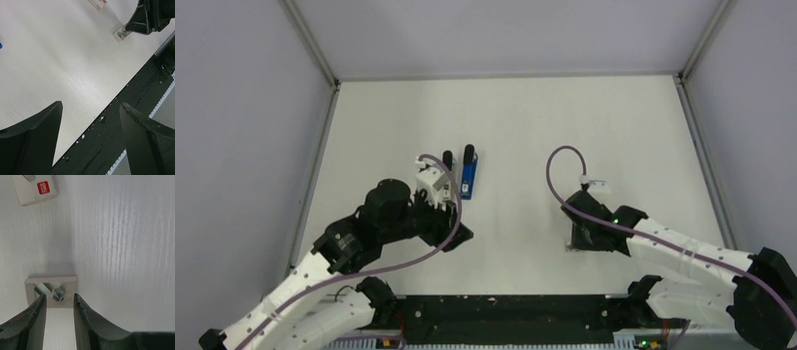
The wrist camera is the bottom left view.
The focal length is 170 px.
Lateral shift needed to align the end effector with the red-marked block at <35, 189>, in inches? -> left: 0.7
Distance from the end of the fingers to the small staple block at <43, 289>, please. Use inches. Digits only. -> 1.1
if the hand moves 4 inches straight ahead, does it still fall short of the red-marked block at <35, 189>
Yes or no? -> no
